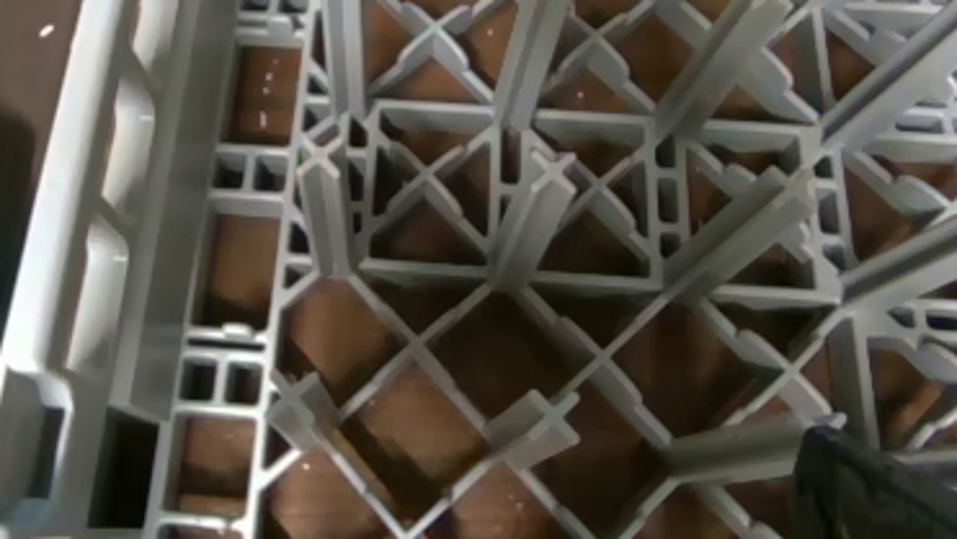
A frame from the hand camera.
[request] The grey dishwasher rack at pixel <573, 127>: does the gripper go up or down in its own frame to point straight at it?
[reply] down
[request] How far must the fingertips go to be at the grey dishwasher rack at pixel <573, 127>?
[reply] roughly 0.202 meters
